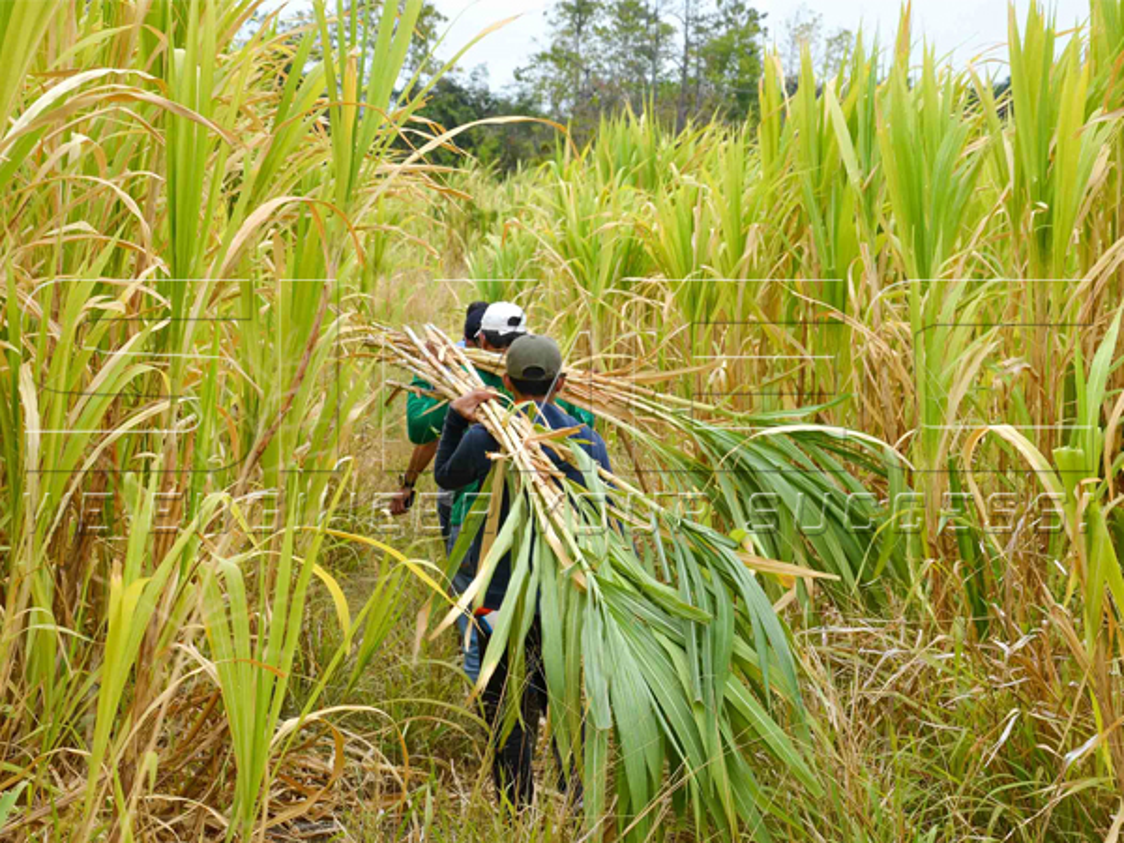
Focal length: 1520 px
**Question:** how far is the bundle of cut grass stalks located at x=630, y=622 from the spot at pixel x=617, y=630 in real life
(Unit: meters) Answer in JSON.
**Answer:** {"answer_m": 0.082}

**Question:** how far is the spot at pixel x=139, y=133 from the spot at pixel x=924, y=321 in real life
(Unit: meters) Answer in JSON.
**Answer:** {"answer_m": 2.613}

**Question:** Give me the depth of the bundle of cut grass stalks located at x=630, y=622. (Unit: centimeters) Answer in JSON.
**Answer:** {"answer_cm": 459.6}

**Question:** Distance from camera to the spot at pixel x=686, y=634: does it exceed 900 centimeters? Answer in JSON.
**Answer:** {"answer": false}

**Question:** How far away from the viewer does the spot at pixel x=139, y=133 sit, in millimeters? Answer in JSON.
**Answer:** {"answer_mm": 4461}

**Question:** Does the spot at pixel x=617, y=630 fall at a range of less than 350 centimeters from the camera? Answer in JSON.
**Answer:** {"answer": false}

